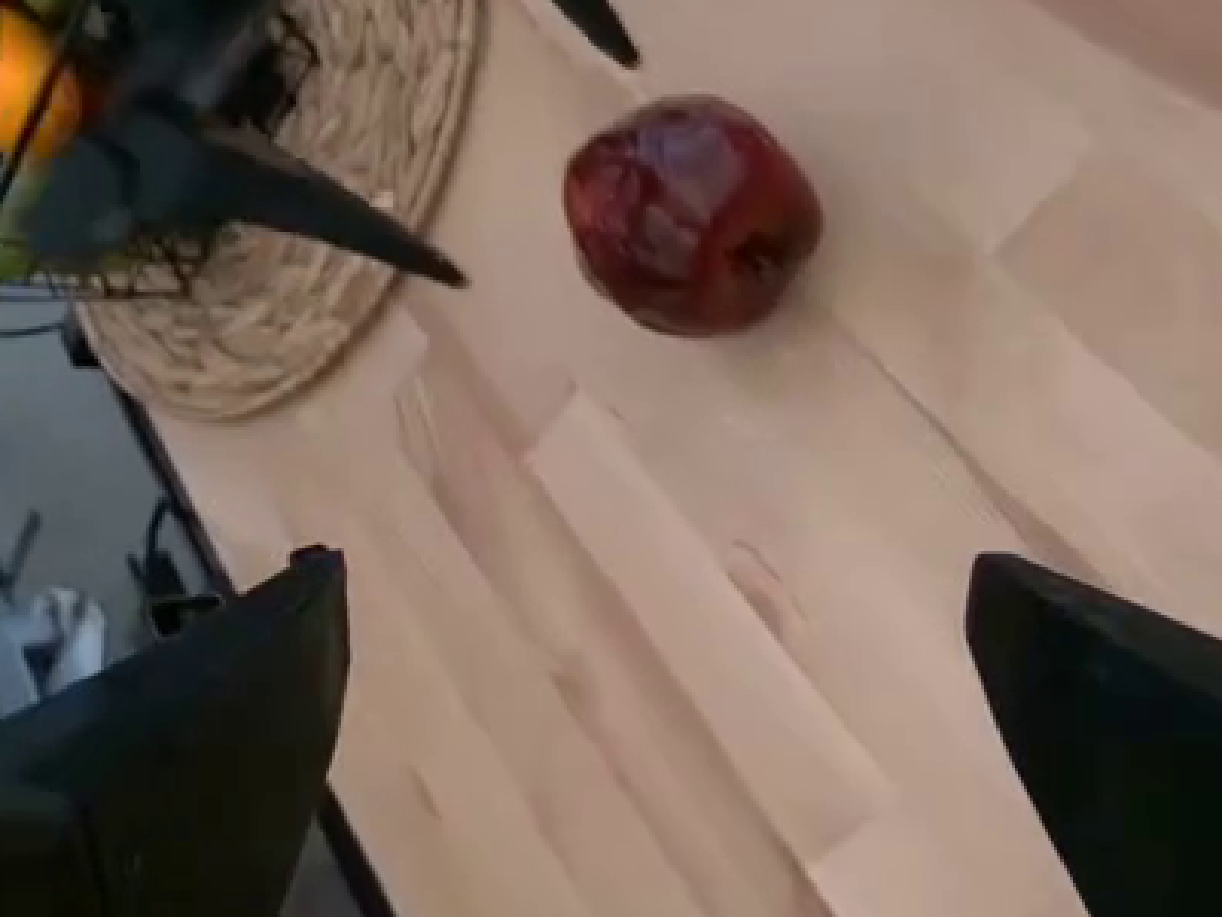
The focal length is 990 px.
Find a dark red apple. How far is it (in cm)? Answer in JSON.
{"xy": [687, 196], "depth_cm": 29.8}
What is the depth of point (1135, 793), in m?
0.08
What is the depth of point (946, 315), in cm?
31.7
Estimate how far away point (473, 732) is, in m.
0.43
